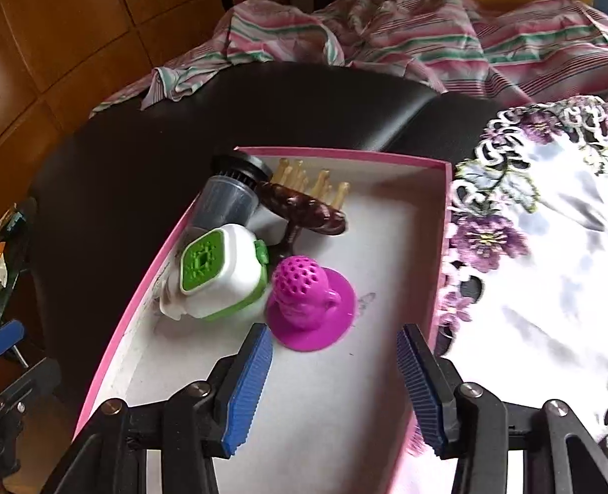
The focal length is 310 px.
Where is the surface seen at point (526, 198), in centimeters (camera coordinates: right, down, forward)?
(18.2, -4.1, 20.3)

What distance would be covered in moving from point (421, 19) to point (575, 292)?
1.800ft

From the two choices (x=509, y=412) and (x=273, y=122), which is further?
(x=273, y=122)

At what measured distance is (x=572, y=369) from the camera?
125 mm

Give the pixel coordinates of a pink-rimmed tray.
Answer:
(290, 153)

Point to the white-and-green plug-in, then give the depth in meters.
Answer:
(220,271), 0.163 meters

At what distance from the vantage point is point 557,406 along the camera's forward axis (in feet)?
0.18

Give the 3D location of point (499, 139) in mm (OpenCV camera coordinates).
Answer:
(191, -108, 247)

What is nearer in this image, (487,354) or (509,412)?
(509,412)

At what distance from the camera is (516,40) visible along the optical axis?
0.36 metres

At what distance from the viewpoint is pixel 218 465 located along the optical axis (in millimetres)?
141

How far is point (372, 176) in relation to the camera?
0.23m

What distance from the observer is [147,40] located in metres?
0.78

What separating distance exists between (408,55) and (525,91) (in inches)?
8.27

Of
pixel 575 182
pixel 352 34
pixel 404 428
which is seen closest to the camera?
pixel 404 428

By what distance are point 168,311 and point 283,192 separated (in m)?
0.11

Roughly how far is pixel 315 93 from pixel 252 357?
1.211 feet

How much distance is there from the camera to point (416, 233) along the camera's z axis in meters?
0.20

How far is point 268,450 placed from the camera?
0.14 meters

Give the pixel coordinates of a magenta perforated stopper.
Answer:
(310,301)
